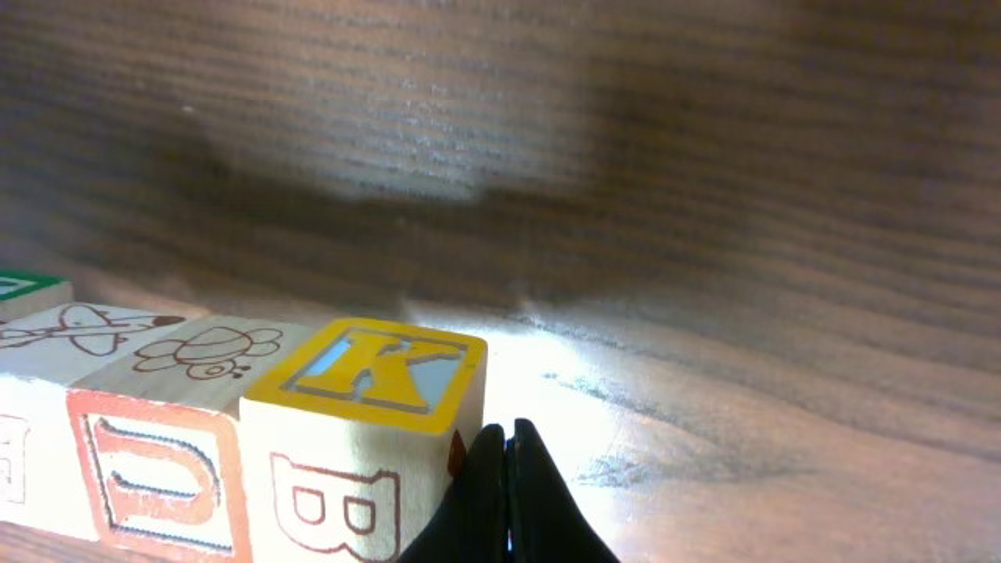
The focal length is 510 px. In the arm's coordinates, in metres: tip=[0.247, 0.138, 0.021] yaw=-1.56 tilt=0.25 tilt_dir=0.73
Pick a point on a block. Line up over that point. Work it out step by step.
Block: pixel (363, 412)
Spot straight below the gripper: (519, 382)
Error right in the image: about -0.017 m
Error up in the image: about 0.020 m, ignoring height (the point only appears below the landing spot because of the viewpoint)
Image right, in the arm's axes = (cos(yaw), sin(yaw)) = (cos(-1.56), sin(-1.56)) = (0.011, -1.000)
Image up, in the arm's axes = (-sin(yaw), cos(yaw)) = (1.000, 0.011)
Move = error right * image right + error up * image up = -0.017 * (0.011, -1.000) + 0.020 * (1.000, 0.011) = (0.020, 0.017) m
Target = tip + move = (0.247, 0.138) + (0.020, 0.017) = (0.267, 0.155) m
Distance to move = sqrt(0.020^2 + 0.017^2) = 0.026 m
Lined up before the move (within 0.02 m)? 0.026 >= 0.02, so no
